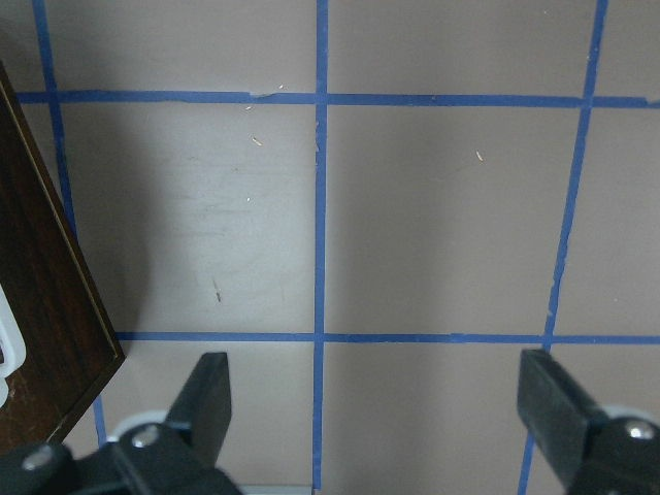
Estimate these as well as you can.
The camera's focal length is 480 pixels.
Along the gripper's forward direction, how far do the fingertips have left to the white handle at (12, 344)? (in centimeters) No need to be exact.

13 cm

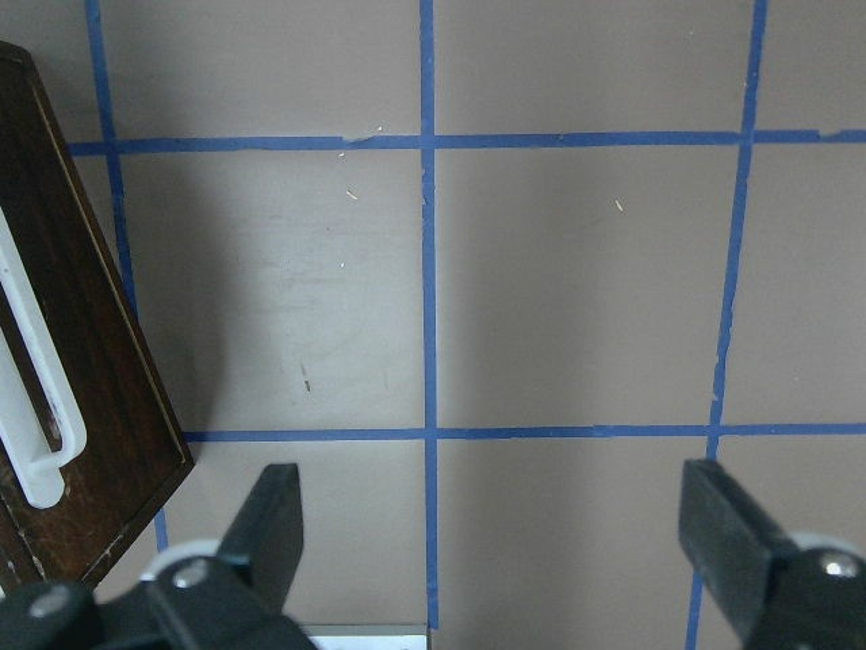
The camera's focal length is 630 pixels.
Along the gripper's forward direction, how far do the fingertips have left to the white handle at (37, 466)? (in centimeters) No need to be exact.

17 cm

